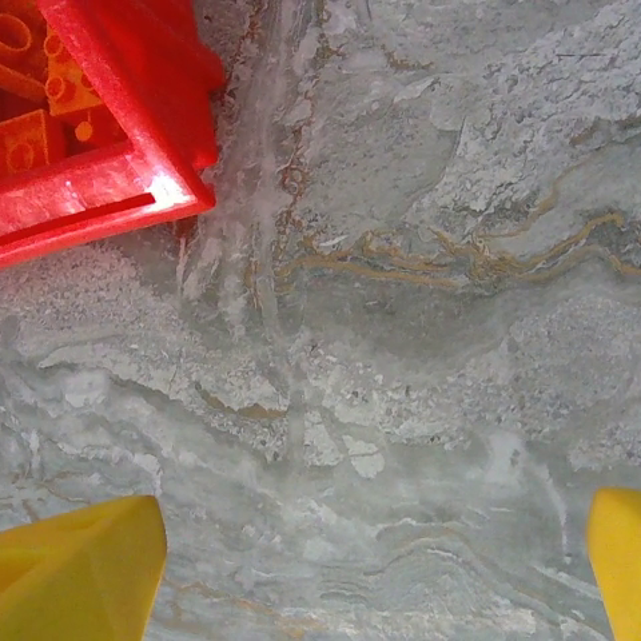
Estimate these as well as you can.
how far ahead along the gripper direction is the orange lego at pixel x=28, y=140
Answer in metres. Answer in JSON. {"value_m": 0.145}
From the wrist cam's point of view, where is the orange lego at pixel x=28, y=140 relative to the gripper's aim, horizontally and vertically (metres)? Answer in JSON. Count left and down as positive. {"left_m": 0.135, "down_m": -0.049}
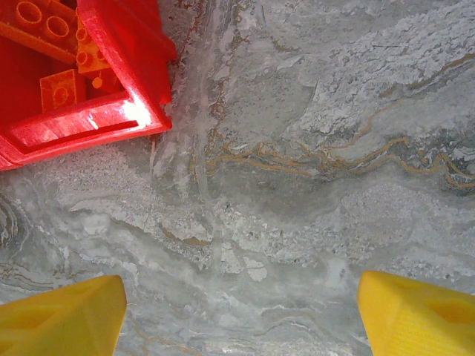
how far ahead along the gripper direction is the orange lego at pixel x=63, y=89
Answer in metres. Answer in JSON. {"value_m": 0.142}
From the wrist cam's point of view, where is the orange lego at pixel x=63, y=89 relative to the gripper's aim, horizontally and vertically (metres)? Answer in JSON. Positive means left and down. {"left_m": 0.124, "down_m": -0.042}
